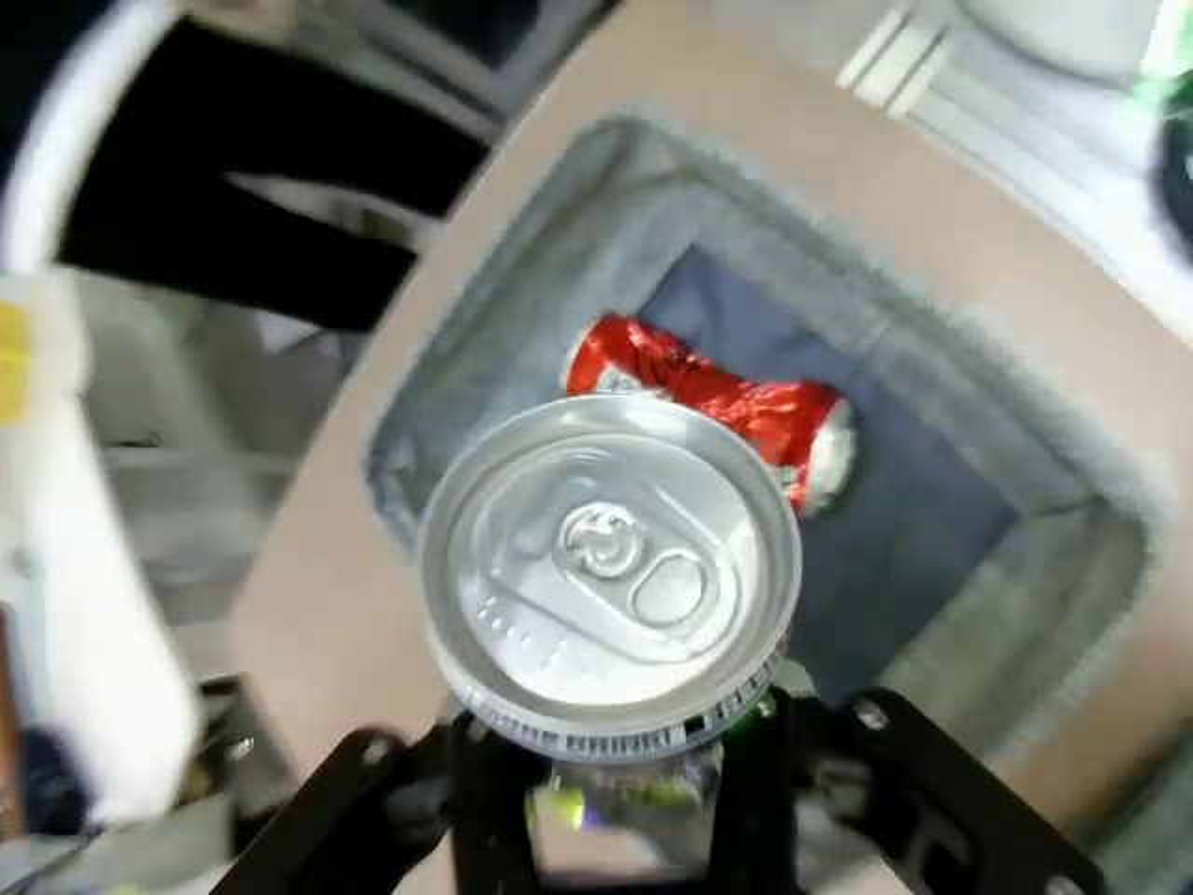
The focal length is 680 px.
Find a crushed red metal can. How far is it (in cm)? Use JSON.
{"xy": [796, 424], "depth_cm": 25.5}
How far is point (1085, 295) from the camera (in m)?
0.24
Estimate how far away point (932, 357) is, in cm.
26.2
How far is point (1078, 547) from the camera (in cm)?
21.9
